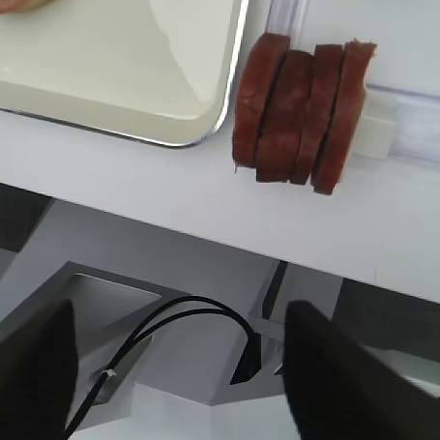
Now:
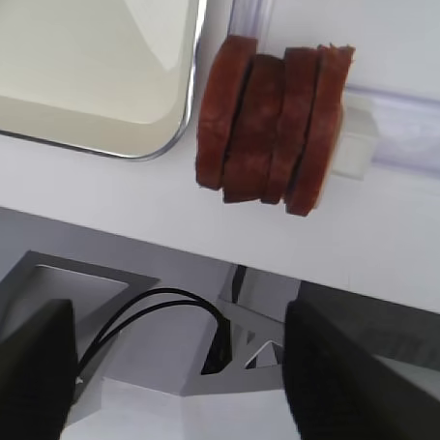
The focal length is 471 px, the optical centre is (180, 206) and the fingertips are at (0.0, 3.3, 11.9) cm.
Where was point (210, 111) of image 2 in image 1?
[246, 90]
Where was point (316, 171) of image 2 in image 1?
[341, 146]
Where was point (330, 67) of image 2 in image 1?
[354, 56]
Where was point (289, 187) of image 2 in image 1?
[316, 163]
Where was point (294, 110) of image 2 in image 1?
[321, 92]
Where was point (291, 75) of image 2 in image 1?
[319, 63]
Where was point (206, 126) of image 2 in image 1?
[242, 102]
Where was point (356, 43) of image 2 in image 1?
[378, 41]
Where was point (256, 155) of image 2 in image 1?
[287, 133]
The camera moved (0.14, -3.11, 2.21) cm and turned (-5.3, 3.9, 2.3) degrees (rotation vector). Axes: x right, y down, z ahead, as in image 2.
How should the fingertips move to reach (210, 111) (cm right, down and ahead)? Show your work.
In image 1: (246, 90)
Lens distortion: small
Corrected for the turn = (246, 90) rotated by (5.3, -3.9, -2.3) degrees = (209, 42)
Parallax in y = 42 − 111 = -69 px
Pixels from centre = 42 − 206 = -164 px
Depth = (focal length × move down − pixels from centre × move ahead) / parallax = (471 × (-3.11) − (-164) × 2.21) / (-69) = (-1464.81 − (-362.44)) / (-69) = -1102.37 / (-69) = 16.0 cm
Right of the camera = (x − centre x) × depth / focal length = (210 − 180) × 16.0 / 471 = 1.0 cm
Down from the camera = (y − centre y) × depth / focal length = (111 − 206) × 16.0 / 471 = -3.2 cm
From the fingertips = (right, down, depth) − fingertips = (1.0, -3.2, 16.0) − (0.0, 3.3, 11.9) = (1.0, -6.5, 4.1) cm
Between the fingers? no
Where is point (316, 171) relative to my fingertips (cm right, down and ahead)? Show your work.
In image 1: (341, 146)
Lens distortion: small
Corrected for the turn = (341, 146) rotated by (5.3, -3.9, -2.3) degrees = (305, 97)
Parallax in y = 97 − 171 = -74 px
Pixels from centre = 97 − 206 = -109 px
Depth = (focal length × move down − pixels from centre × move ahead) / parallax = (471 × (-3.11) − (-109) × 2.21) / (-74) = (-1464.81 − (-240.89)) / (-74) = -1223.92 / (-74) = 16.5 cm
Right of the camera = (x − centre x) × depth / focal length = (316 − 180) × 16.5 / 471 = 4.8 cm
Down from the camera = (y − centre y) × depth / focal length = (171 − 206) × 16.5 / 471 = -1.2 cm
From the fingertips = (right, down, depth) − fingertips = (4.8, -1.2, 16.5) − (0.0, 3.3, 11.9) = (4.8, -4.5, 4.6) cm
Between the fingers? no
